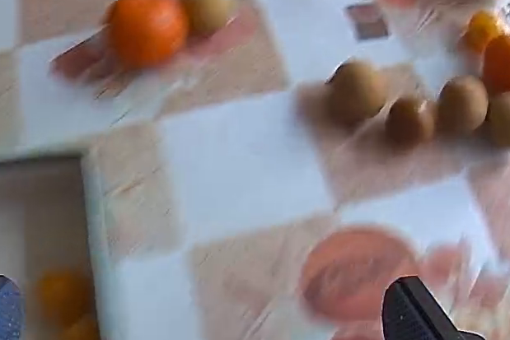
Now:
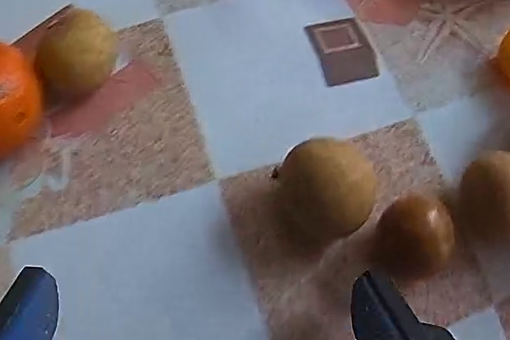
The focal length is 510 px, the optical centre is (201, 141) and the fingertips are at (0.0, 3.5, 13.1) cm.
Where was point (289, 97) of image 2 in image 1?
[335, 45]
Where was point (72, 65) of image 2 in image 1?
[207, 13]
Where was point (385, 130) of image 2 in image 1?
[393, 67]
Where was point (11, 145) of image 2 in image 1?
[162, 59]
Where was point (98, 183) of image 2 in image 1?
[216, 86]
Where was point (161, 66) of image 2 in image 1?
[254, 22]
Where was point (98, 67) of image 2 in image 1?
[221, 17]
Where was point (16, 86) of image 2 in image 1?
[174, 19]
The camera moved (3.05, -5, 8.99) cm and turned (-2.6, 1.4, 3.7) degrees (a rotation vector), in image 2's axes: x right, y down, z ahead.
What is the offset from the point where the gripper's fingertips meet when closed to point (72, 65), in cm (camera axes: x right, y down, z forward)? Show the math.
Match in image 1: (207, 13)
Lens distortion: small
Corrected for the turn = (207, 13) rotated by (2.6, -1.4, -3.7) degrees = (185, -12)
Disparity in x = 185 - 72 = 113 px
Pixels from centre = 185 - 201 = -16 px
Depth = (focal length · move right - pixels from centre · move ahead) / disparity = (510 · 3.05 - (-16) · 8.99) / 113 = (1555.5 - (-143.84)) / 113 = 1699.34 / 113 = 15.0 cm
Right of the camera = (x - centre x) · depth / focal length = (72 - 201) · 15.0 / 510 = -3.8 cm
Down from the camera = (y - centre y) · depth / focal length = (65 - 141) · 15.0 / 510 = -2.2 cm
Offset = (right, down, depth) - fingertips = (-3.8, -2.2, 15.0) - (0.0, 3.5, 13.1) = (-3.8, -5.7, 1.9) cm
Would the fingertips close on that exact spot? no
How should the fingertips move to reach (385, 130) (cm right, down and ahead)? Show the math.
Match in image 1: (393, 67)
Lens distortion: too large to triangulate
Depth ≈ 15.0 cm
Right of the camera ≈ 5.7 cm
Down from the camera ≈ -0.3 cm
Offset = (right, down, depth) - fingertips = (5.7, -0.3, 15.0) - (0.0, 3.5, 13.1) = (5.7, -3.8, 1.9) cm
Would the fingertips close on that exact spot? no
